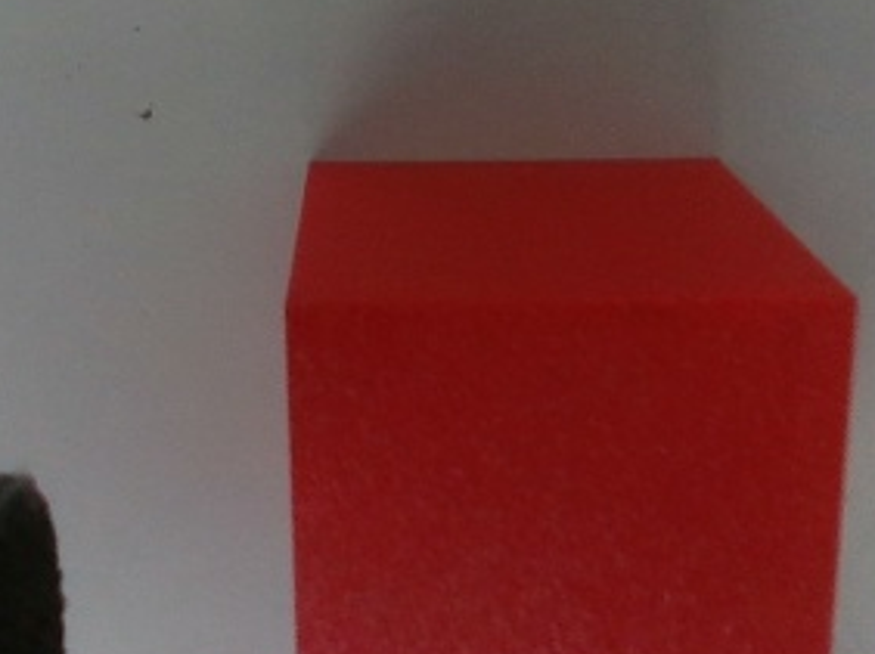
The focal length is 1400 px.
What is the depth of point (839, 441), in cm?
12.8
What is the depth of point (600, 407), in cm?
12.7
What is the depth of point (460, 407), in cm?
12.7
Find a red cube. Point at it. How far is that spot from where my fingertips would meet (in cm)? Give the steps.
Where the fingertips would meet: pixel (490, 581), depth ≈ 11.9 cm
Red cube: pixel (575, 323), depth ≈ 12.5 cm
Ahead = object depth - fingertip depth = 12.5 - 11.9 = 0.6 cm
Right of the fingertips ≈ 0.8 cm
Down from the fingertips ≈ -2.1 cm
Total distance = sqrt(ahead^2 + right^2 + down^2) = sqrt(0.6^2 + 0.8^2 + (-2.1)^2) = 2.3 cm
